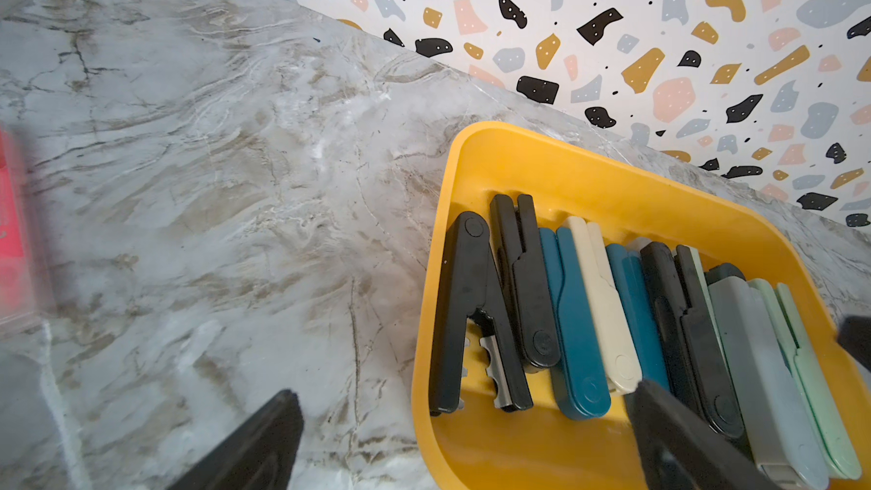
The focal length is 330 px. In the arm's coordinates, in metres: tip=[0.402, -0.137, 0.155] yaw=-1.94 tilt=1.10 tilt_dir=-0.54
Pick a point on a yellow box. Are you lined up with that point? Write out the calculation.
Yellow box: pixel (493, 455)
Going straight down, the gripper lands at: (412, 425)
Error right in the picture ≈ 0.067 m
Error up in the picture ≈ -0.009 m
Picture right, in the arm's axes = (cos(yaw), sin(yaw)) = (cos(-1.94), sin(-1.94)) = (-0.361, -0.933)
Picture up, in the arm's axes = (-sin(yaw), cos(yaw)) = (0.933, -0.361)
Move = error right × picture right + error up × picture up = 0.067 × (-0.361, -0.933) + (-0.009) × (0.933, -0.361) = (-0.033, -0.059) m
Goal = tip + move = (0.402, -0.137) + (-0.033, -0.059) = (0.369, -0.196) m
Distance to move = √((-0.033)² + (-0.059)²) = 0.068 m
Lined up (within 0.02 m)? 0.068 ≥ 0.02, so no
